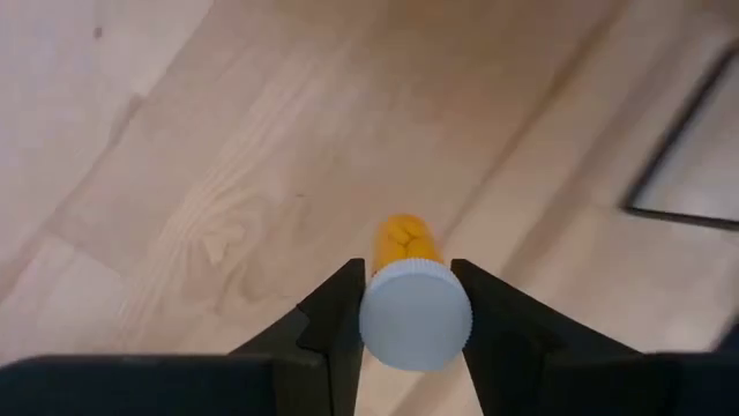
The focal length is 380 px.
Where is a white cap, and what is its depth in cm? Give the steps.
Pixel: (413, 310)
Edge pixels: (359, 314), (471, 314)
Apparent span = 471 − 359 = 112 px
Physical span ≈ 2.4 cm
Depth = focal length × physical span / apparent span = 380 × 2.4 / 112 = 8.1 cm
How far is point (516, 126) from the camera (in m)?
0.232
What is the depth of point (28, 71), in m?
0.196
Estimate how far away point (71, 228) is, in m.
0.208
